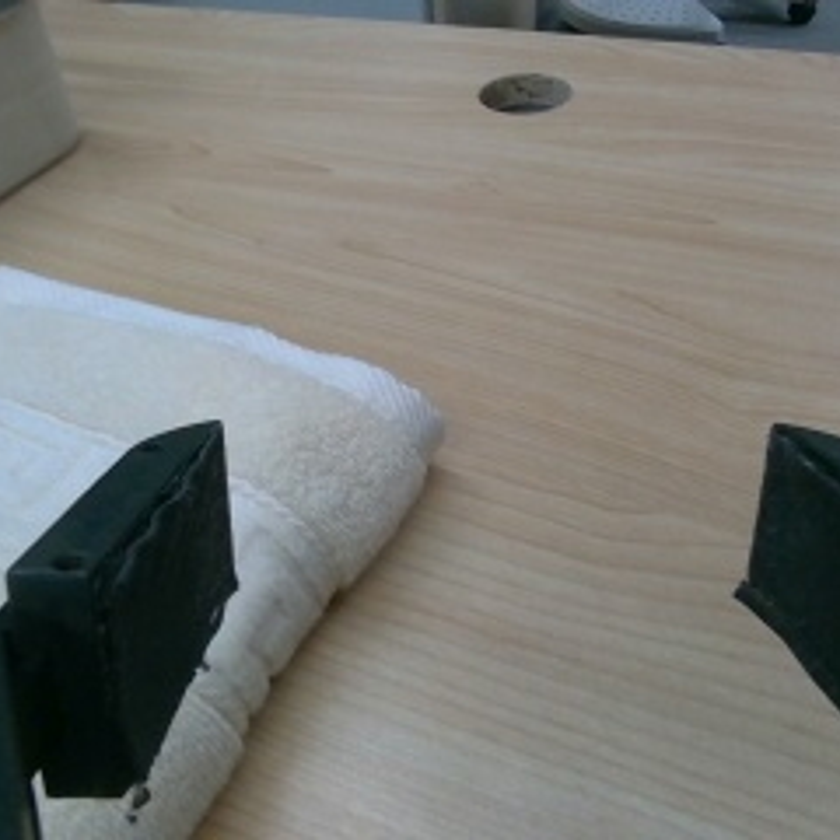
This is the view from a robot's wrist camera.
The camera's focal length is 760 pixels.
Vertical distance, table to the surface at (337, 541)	2.4 cm
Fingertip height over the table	8.5 cm
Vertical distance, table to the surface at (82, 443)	3.6 cm
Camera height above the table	17.2 cm
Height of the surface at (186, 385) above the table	4.0 cm
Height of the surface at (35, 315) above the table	3.7 cm
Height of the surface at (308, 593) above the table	2.0 cm
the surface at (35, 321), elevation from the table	3.8 cm
